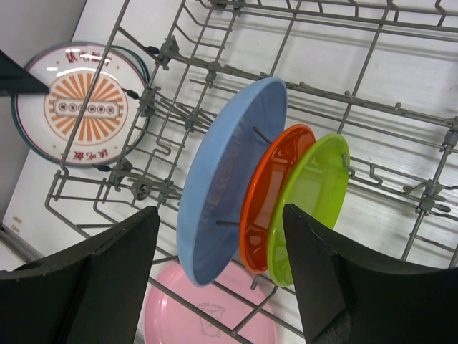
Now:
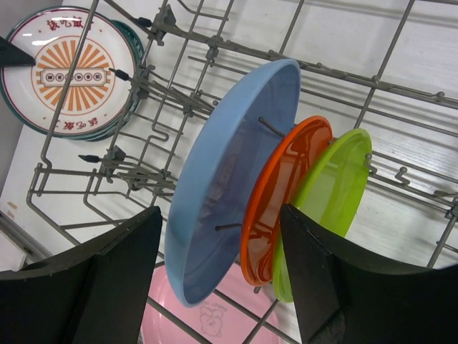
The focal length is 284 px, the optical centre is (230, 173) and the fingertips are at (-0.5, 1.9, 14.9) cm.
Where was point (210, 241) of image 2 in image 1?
[212, 234]
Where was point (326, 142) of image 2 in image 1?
[309, 145]
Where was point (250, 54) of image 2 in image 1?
[244, 76]
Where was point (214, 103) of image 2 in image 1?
[212, 117]
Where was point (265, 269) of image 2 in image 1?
[261, 259]
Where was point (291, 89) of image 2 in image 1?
[279, 103]
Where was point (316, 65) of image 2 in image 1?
[300, 84]
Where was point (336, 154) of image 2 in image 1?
[318, 154]
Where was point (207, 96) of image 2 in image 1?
[207, 113]
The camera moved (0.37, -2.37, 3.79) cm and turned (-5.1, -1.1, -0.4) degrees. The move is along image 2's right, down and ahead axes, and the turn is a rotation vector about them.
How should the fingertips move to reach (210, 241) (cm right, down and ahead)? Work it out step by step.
Same point in image 1: (212, 234)
Lens distortion: small
With the camera's turn undone = (212, 234) rotated by (5.1, 1.1, 0.4) degrees = (217, 208)
Shift in y = 208 - 241 = -33 px
Pixels from centre = 208 - 173 = 35 px
Depth = (focal length * move down - pixels from centre * move ahead) / shift = (284 * (-2.37) - 35 * 3.79) / (-33) = (-673.08 - 132.65) / (-33) = -805.73 / (-33) = 24.4 cm
Right of the camera = (x - centre x) * depth / focal length = (210 - 230) * 24.4 / 284 = -1.7 cm
Down from the camera = (y - centre y) * depth / focal length = (241 - 173) * 24.4 / 284 = 5.8 cm
From the fingertips = (right, down, depth) - fingertips = (-1.7, 5.8, 24.4) - (-0.5, 1.9, 14.9) = (-1.2, 3.9, 9.5) cm
Would the fingertips close on that exact spot? no
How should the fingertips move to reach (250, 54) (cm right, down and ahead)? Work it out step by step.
Same point in image 1: (244, 76)
Lens distortion: small
With the camera's turn undone = (244, 76) rotated by (5.1, 1.1, 0.4) degrees = (251, 47)
Shift in y = 47 - 54 = -7 px, too small to triangulate
Depth by eye ≈ 33.4 cm
Right of the camera ≈ 2.3 cm
Down from the camera ≈ -14.2 cm
From the fingertips = (right, down, depth) - fingertips = (2.3, -14.2, 33.4) - (-0.5, 1.9, 14.9) = (2.8, -16.1, 18.5) cm
Would the fingertips close on that exact spot? no
